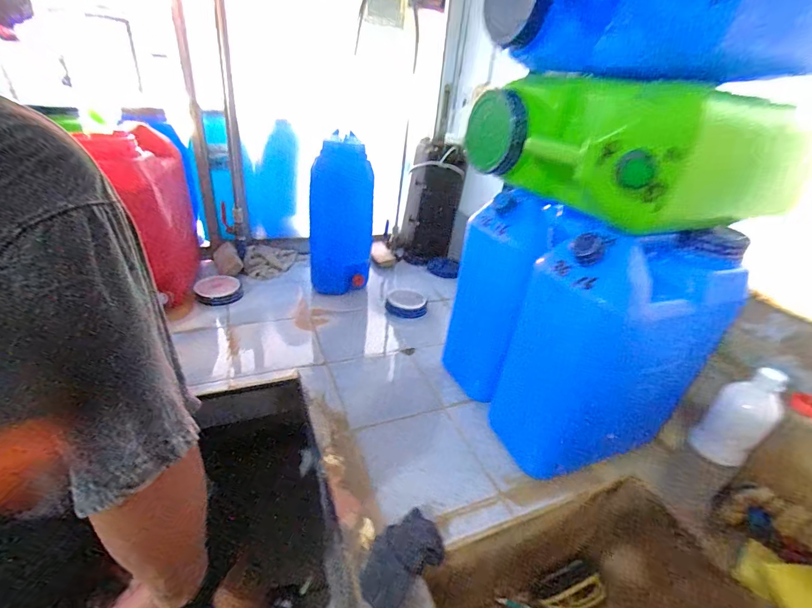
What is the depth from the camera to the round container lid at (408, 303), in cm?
110.9
